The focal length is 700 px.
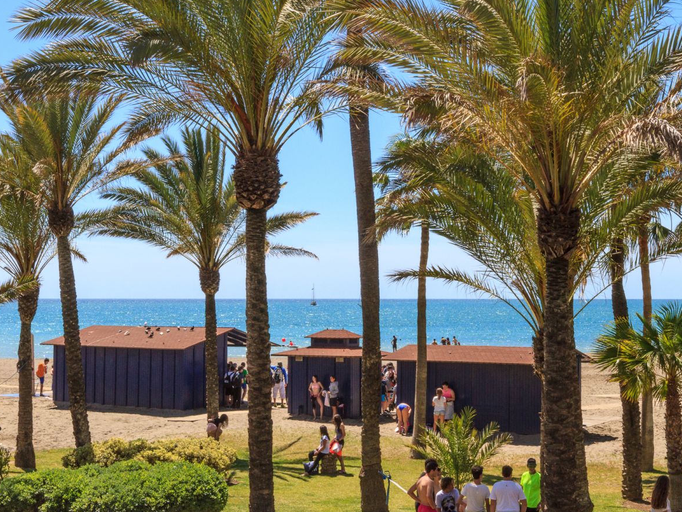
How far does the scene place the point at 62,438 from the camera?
64.1 ft

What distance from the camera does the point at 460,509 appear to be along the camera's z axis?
29.4 ft

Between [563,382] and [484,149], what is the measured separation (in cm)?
314

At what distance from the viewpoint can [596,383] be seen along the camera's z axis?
34.6 meters

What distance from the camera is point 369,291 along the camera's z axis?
458 inches

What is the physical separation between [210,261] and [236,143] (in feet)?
32.5

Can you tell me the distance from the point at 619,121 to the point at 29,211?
1225 cm

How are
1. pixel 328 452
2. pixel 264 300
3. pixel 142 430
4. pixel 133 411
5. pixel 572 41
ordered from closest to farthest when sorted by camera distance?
pixel 572 41 → pixel 264 300 → pixel 328 452 → pixel 142 430 → pixel 133 411

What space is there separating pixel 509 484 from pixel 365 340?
3605mm

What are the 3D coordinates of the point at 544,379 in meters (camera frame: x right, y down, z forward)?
(2.59, 1.58, 8.91)

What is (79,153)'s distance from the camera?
1473 cm

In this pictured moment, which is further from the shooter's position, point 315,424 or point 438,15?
point 315,424

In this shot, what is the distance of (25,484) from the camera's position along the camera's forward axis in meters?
9.86

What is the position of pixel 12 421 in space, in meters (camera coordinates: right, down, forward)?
(-10.52, 5.31, 22.74)

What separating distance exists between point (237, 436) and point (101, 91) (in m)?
11.8

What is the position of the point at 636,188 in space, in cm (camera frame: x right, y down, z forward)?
(442, -101, 1044)

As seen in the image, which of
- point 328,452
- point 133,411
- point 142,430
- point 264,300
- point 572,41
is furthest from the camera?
point 133,411

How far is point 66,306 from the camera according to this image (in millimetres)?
14493

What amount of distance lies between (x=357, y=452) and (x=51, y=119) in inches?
414

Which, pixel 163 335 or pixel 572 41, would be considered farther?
pixel 163 335

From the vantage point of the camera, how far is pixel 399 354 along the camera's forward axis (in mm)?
21633

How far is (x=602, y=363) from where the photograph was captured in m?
10.4
